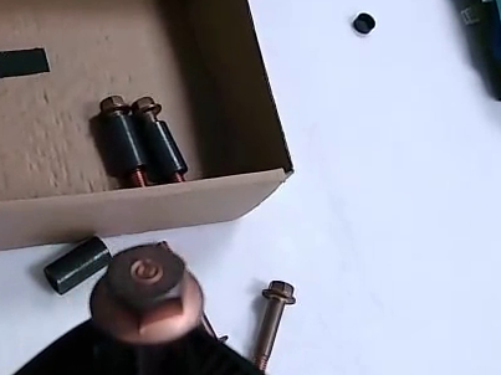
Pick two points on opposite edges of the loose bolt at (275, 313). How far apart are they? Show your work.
Real size ~ 4.4 cm
Opposite edges: (270, 356), (280, 281)
Apparent size = sqrt((280 - 270)**2 + (356 - 281)**2) = 76 px
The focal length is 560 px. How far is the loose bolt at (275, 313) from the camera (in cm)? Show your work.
Depth = focal length * real size / apparent size = 560 * 4.4 / 76 = 32.4 cm
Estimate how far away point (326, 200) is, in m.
0.375
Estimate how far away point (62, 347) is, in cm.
11.4
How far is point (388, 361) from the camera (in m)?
0.348
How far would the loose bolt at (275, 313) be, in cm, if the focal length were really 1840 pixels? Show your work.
Depth = focal length * real size / apparent size = 1840 * 4.4 / 76 = 106.5 cm
